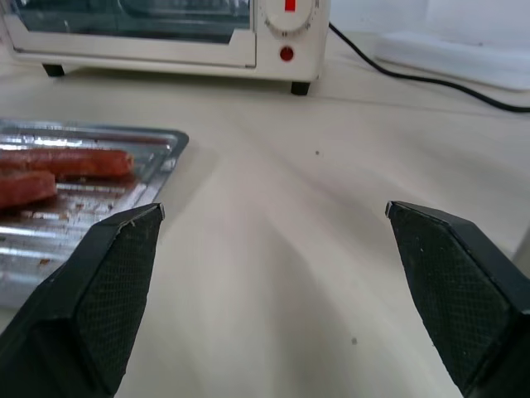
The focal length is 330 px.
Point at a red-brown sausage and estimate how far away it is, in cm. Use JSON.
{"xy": [63, 162], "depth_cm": 18.8}
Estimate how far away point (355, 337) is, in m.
0.128
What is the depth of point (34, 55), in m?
0.329
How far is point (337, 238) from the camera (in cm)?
16.9
